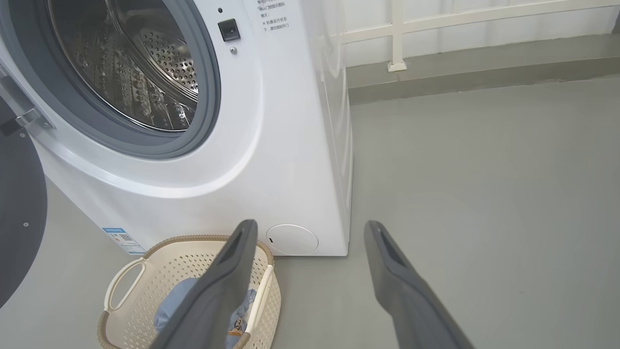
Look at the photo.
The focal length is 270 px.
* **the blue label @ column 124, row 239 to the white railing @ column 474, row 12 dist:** 121.9 cm
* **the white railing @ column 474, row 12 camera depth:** 90.6 cm
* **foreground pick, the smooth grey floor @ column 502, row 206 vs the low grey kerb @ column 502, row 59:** the smooth grey floor
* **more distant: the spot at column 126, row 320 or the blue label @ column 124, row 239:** the blue label @ column 124, row 239
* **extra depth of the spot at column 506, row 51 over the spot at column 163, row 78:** 42.7 cm
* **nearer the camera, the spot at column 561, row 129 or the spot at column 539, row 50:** the spot at column 561, row 129
